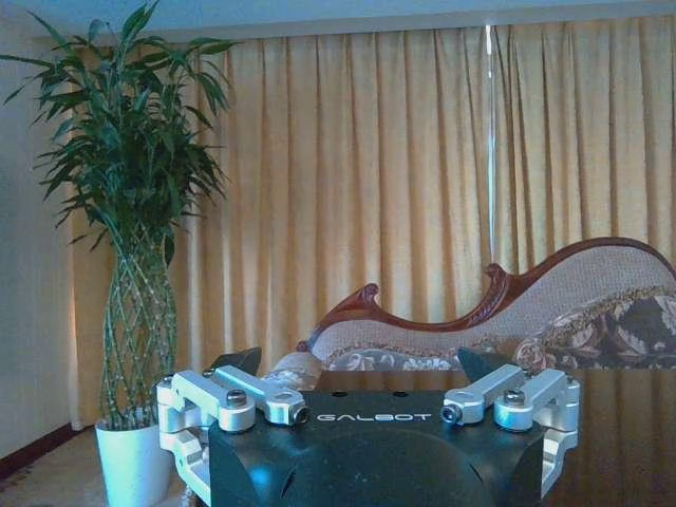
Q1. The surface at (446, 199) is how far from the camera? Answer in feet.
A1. about 7.9 feet

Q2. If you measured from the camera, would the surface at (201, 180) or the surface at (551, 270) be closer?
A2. the surface at (551, 270)

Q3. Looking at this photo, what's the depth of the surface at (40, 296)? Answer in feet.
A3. about 7.4 feet

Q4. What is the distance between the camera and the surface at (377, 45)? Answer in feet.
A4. about 8.0 feet

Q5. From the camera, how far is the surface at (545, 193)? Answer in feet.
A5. about 7.9 feet

